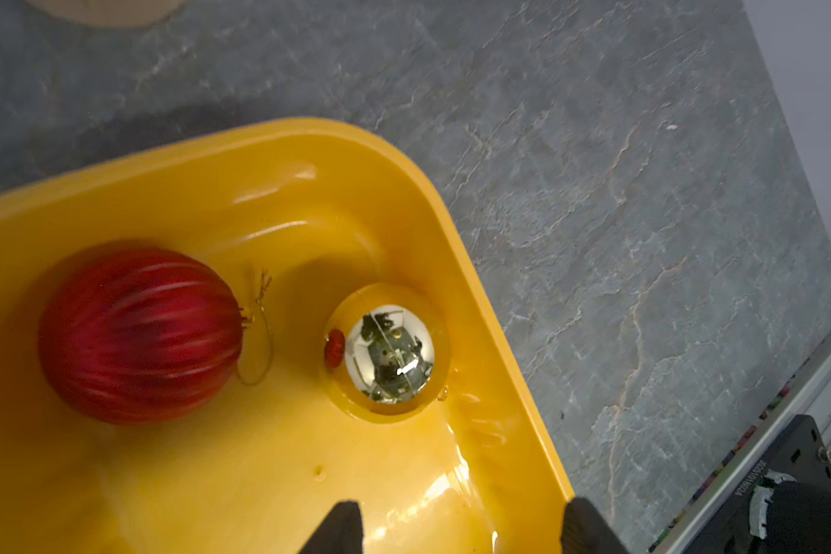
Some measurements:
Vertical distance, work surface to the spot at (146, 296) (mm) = 49
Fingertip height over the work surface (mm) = 114
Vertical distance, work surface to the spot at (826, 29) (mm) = 40
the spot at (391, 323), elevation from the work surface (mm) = 46
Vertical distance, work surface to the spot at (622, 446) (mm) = 0
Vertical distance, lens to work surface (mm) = 206
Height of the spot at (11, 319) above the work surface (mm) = 34
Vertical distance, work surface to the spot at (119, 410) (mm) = 42
